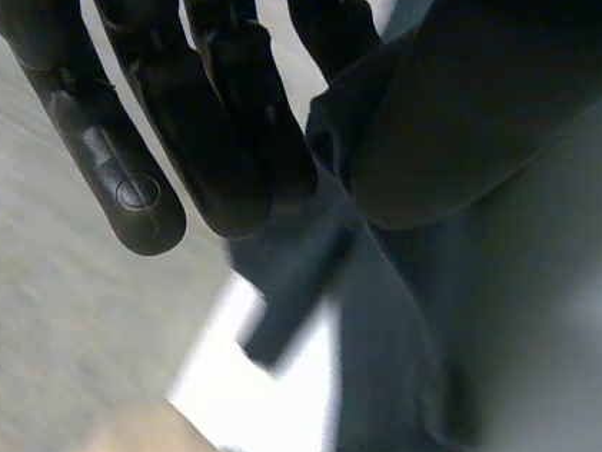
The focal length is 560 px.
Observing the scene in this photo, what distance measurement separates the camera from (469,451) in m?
0.226

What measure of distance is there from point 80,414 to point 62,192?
0.808 feet

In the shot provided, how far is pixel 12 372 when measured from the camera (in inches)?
23.12

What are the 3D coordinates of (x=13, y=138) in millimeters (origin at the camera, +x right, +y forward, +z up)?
(-310, 605, 95)

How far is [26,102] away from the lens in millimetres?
613

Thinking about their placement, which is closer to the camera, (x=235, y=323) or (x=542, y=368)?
(x=542, y=368)

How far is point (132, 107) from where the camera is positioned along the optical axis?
658 mm

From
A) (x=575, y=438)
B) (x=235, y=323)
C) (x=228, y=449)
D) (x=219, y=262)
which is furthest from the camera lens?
(x=219, y=262)

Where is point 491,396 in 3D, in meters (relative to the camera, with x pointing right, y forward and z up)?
(0.079, 0.232, -0.072)

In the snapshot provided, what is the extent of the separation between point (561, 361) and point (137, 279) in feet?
1.707

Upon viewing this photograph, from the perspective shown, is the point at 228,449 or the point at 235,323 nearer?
the point at 228,449

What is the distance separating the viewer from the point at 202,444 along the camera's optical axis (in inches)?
10.57

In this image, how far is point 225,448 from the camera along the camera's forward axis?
1.400 feet

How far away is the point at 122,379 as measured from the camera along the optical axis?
0.632 m

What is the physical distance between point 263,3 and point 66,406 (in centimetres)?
54.6

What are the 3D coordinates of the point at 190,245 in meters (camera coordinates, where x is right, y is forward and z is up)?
(-0.132, 0.675, -0.024)

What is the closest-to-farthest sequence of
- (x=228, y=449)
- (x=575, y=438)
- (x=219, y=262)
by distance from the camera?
(x=575, y=438), (x=228, y=449), (x=219, y=262)

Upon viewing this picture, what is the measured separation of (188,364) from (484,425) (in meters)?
0.485

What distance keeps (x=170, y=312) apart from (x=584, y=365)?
52.5 cm

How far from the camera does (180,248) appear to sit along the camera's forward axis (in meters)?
0.670

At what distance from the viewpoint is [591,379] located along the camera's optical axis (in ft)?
0.656

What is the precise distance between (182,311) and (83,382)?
0.437 feet
